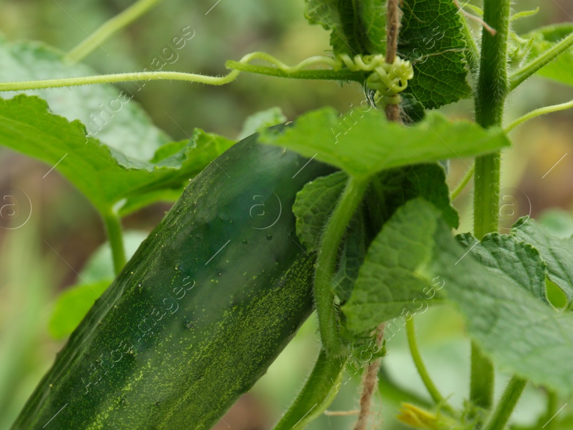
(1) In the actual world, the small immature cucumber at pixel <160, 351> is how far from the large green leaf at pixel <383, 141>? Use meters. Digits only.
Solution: 0.089
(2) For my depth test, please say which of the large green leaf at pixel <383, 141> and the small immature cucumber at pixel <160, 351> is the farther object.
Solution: small immature cucumber
